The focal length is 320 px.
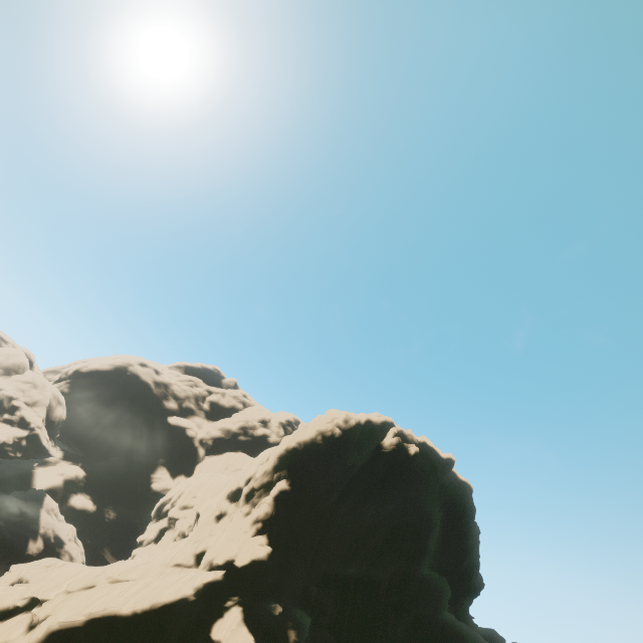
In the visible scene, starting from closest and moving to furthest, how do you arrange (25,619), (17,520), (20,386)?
(25,619) < (17,520) < (20,386)

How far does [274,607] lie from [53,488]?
82.4 metres

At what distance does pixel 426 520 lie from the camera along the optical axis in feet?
119

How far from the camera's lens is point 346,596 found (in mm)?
31812

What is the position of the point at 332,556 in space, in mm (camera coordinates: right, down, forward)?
(1119, 24878, 34094)

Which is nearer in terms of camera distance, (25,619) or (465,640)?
(25,619)

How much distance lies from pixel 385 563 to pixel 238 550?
16350 millimetres

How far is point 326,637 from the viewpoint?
28172 millimetres

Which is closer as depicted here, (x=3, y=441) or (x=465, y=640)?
(x=465, y=640)

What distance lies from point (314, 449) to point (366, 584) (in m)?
14.3

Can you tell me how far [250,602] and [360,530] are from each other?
41.9 feet

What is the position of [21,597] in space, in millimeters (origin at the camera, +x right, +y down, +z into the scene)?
(-24603, 22625, 26375)

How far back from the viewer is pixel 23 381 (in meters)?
71.4

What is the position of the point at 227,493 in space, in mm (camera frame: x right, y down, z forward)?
(-11267, 20667, 38562)

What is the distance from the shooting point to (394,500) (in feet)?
115

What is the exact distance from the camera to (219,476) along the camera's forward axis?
2085 inches

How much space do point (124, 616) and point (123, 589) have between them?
354 cm

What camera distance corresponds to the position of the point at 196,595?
24.6 metres

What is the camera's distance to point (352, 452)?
124 feet

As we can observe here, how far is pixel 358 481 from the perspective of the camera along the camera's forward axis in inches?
1351

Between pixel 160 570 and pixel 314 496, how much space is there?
49.4 ft

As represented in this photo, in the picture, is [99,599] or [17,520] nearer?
[99,599]

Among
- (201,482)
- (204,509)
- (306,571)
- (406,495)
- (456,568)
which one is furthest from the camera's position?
(201,482)
